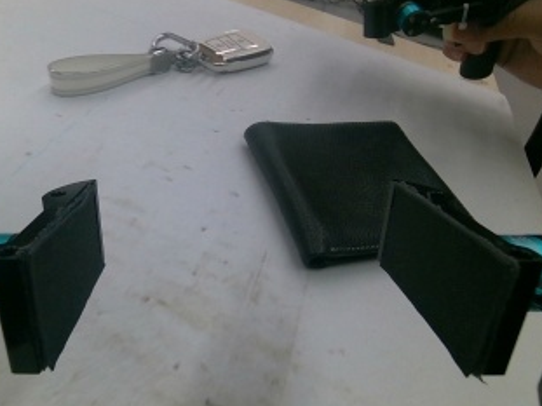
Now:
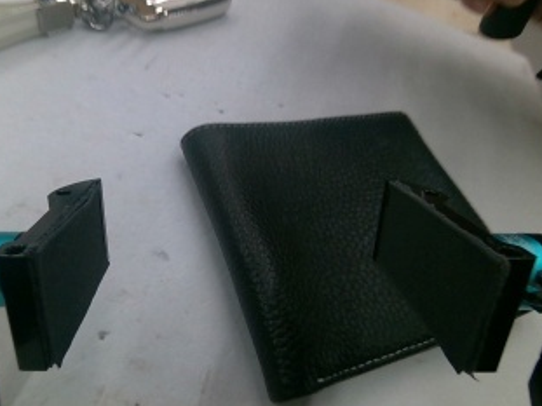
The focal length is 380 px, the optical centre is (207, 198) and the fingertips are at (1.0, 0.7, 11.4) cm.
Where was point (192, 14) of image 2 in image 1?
[246, 62]
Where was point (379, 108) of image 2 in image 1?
[377, 119]
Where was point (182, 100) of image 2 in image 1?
[242, 113]
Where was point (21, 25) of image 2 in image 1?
[141, 67]
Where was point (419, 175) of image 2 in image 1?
[409, 165]
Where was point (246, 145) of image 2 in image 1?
[286, 134]
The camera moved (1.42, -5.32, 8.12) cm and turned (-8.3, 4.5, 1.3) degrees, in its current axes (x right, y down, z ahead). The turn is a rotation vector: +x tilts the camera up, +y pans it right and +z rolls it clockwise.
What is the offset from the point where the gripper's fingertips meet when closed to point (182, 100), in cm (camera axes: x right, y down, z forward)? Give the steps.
In image 1: (242, 113)
Lens distortion: small
With the camera's turn undone = (242, 113) rotated by (8.3, -4.5, -1.3) degrees = (210, 53)
Shift in y = 53 - 100 = -47 px
Pixels from centre = 53 - 198 = -145 px
Depth = (focal length * move down - pixels from centre * move ahead) / shift = (380 * (-5.32) - (-145) * 8.12) / (-47) = (-2021.6 - (-1177.4)) / (-47) = -844.2 / (-47) = 18.0 cm
Right of the camera = (x - centre x) * depth / focal length = (182 - 207) * 18.0 / 380 = -1.2 cm
Down from the camera = (y - centre y) * depth / focal length = (100 - 198) * 18.0 / 380 = -4.6 cm
From the fingertips = (right, down, depth) - fingertips = (-1.2, -4.6, 18.0) - (1.0, 0.7, 11.4) = (-2.2, -5.3, 6.6) cm
Would closing now pinch that exact spot? no
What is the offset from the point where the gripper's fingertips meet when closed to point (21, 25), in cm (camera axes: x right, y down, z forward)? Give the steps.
In image 1: (141, 67)
Lens distortion: small
With the camera's turn undone = (141, 67) rotated by (8.3, -4.5, -1.3) degrees = (100, 1)
Shift in x = 100 - 21 = 79 px
Pixels from centre = 100 - 207 = -107 px
Depth = (focal length * move right - pixels from centre * move ahead) / shift = (380 * 1.42 - (-107) * 8.12) / 79 = (539.6 - (-868.84)) / 79 = 1408.44 / 79 = 17.8 cm
Right of the camera = (x - centre x) * depth / focal length = (21 - 207) * 17.8 / 380 = -8.7 cm
Down from the camera = (y - centre y) * depth / focal length = (25 - 198) * 17.8 / 380 = -8.1 cm
From the fingertips = (right, down, depth) - fingertips = (-8.7, -8.1, 17.8) - (1.0, 0.7, 11.4) = (-9.7, -8.8, 6.4) cm
Would closing now pinch that exact spot? no
